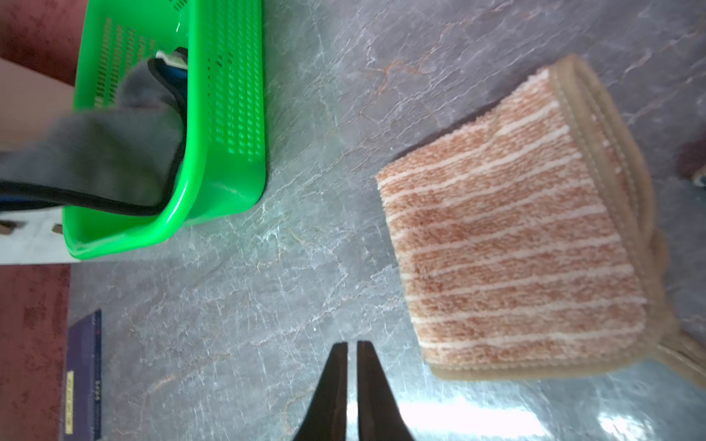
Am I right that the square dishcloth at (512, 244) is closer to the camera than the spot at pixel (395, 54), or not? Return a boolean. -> True
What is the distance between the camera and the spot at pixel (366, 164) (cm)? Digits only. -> 21.2
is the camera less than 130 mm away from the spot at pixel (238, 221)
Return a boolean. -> False
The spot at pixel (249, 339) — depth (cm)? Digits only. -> 25.6
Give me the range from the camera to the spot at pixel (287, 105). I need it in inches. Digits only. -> 10.5
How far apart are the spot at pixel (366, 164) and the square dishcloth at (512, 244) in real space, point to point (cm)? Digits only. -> 12.1
